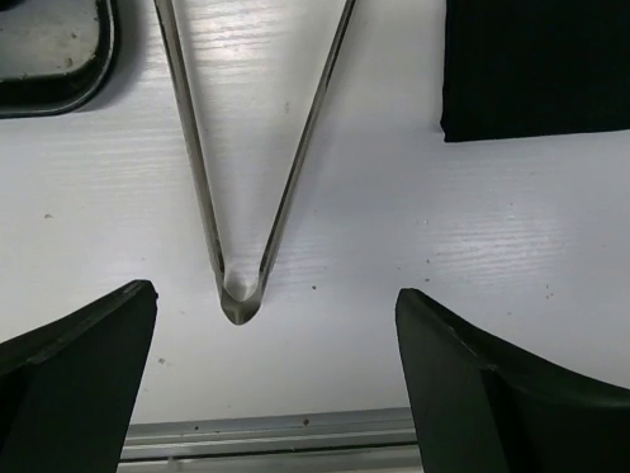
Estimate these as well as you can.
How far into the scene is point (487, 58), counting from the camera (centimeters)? The camera is 23.2 centimeters from point (487, 58).
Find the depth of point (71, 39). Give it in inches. Point (71, 39) sits about 8.9 inches away.
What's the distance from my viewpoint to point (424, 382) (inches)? Around 4.7 inches.
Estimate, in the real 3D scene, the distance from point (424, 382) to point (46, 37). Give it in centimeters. It's about 22.4 centimeters.
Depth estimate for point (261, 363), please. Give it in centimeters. 29.4 centimeters or so.
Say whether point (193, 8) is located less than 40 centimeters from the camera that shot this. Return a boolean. true
